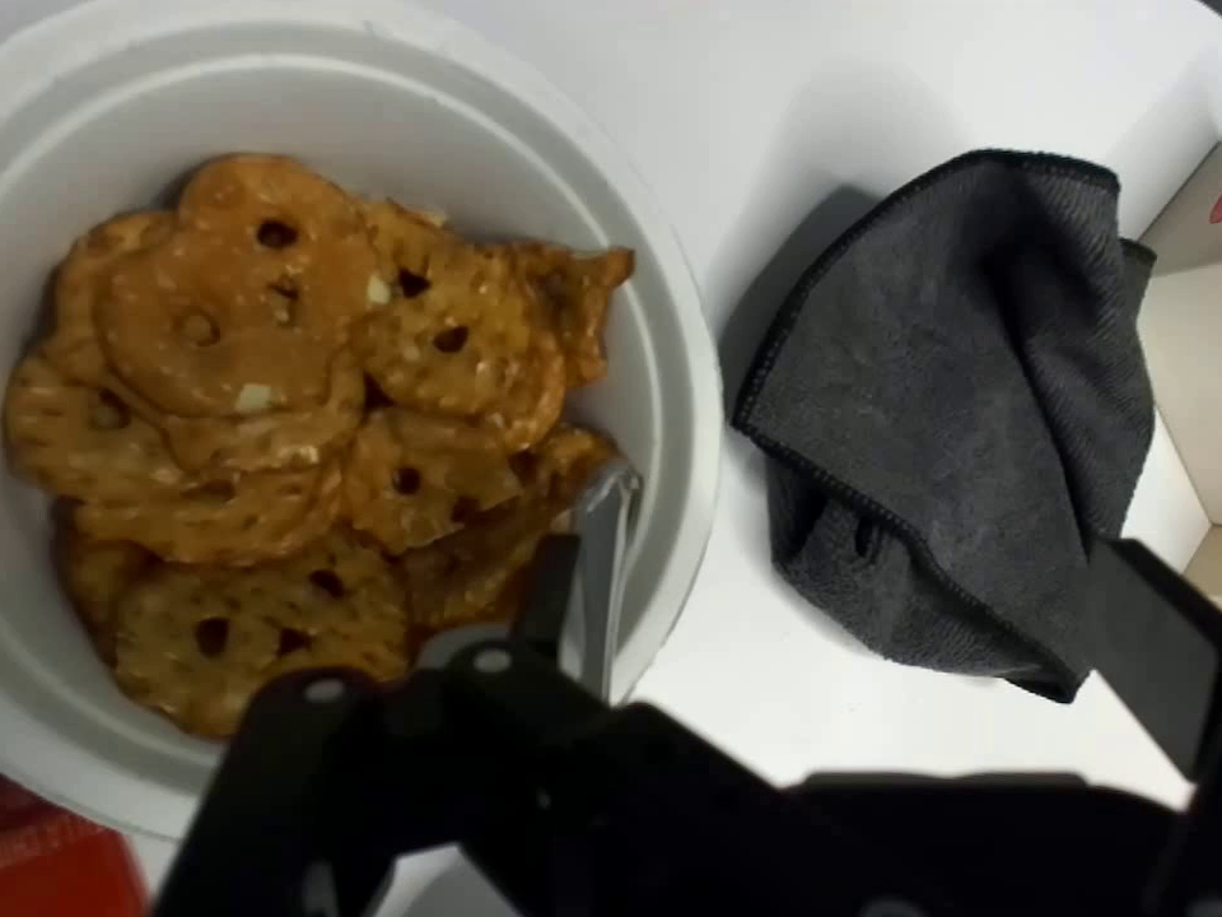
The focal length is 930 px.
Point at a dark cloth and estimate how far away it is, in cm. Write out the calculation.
Position in the image: (945, 412)
Opposite edges: (881, 652), (1015, 153)
Apparent span = sqrt((1015 - 881)**2 + (652 - 153)**2) = 517 px
Actual span ~ 15.2 cm
Distance = focal length * actual span / apparent span = 930 * 15.2 / 517 = 27.3 cm
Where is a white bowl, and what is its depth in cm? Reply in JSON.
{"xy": [141, 87], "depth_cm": 15.9}
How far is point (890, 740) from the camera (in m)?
0.314
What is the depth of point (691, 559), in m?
0.202
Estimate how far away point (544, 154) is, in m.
0.194
